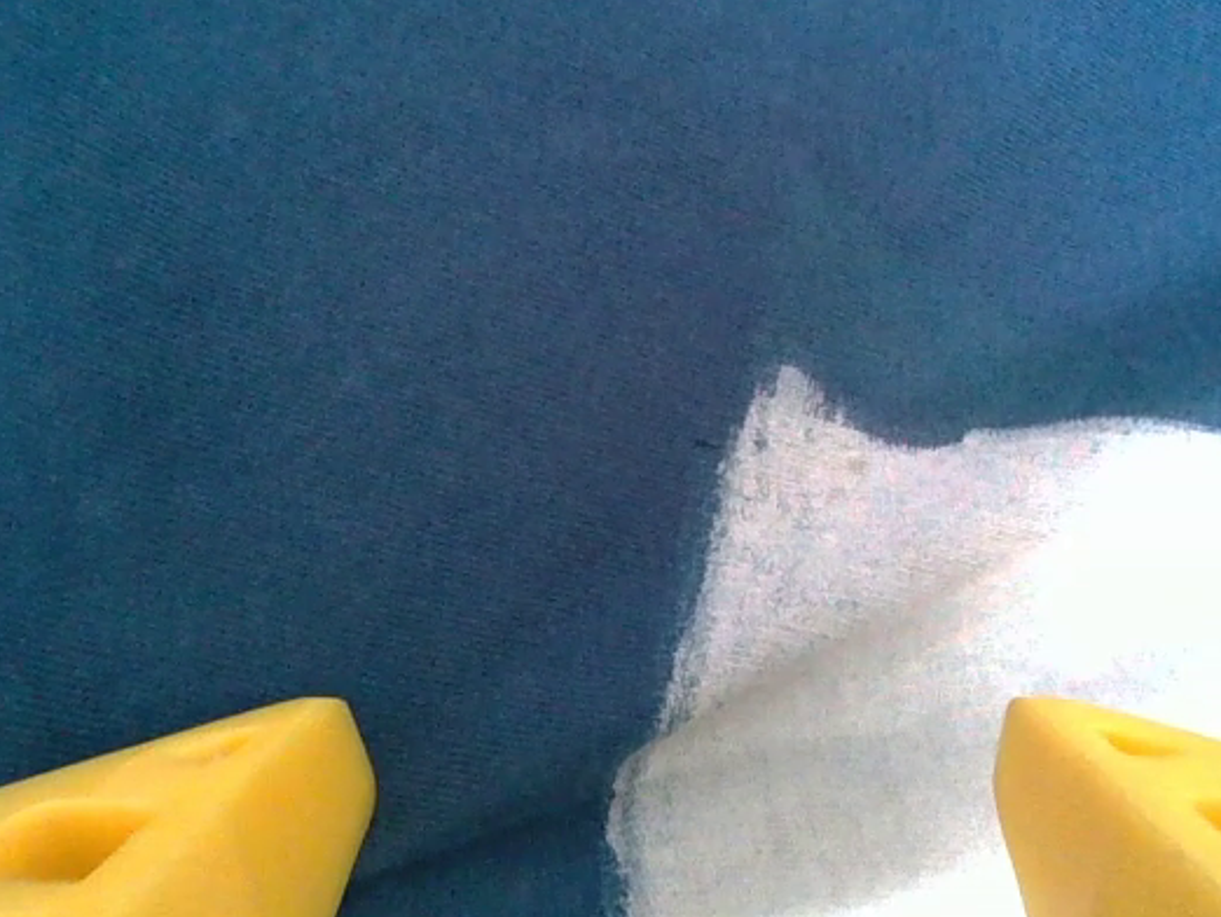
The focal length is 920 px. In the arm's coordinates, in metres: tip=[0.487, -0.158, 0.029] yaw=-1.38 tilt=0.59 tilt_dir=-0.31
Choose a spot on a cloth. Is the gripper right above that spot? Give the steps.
Cloth: at (422, 211)
Spot straight below the gripper: (657, 735)
Offset right in the picture ≈ -0.024 m
Offset up in the picture ≈ 0.055 m
Picture right, in the arm's axes = (cos(yaw), sin(yaw)) = (cos(-1.38), sin(-1.38)) = (0.190, -0.982)
Picture up, in the arm's axes = (-sin(yaw), cos(yaw)) = (0.982, 0.190)
Move = offset right × picture right + offset up × picture up = -0.024 × (0.190, -0.982) + 0.055 × (0.982, 0.190) = (0.049, 0.034) m
Target = tip + move = (0.487, -0.158) + (0.049, 0.034) = (0.536, -0.124) m
Length of the move = √(0.049² + 0.034²) = 0.060 m
Lined up (within 0.02 m)? 0.060 ≥ 0.02, so no
